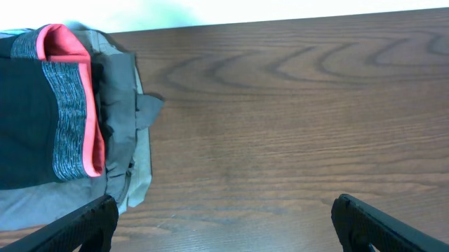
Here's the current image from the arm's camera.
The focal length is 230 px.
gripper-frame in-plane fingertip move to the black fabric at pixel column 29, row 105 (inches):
9.4 left, 1.0 down
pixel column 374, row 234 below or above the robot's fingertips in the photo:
below
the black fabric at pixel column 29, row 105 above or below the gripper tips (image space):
above
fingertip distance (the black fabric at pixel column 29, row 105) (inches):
11.9
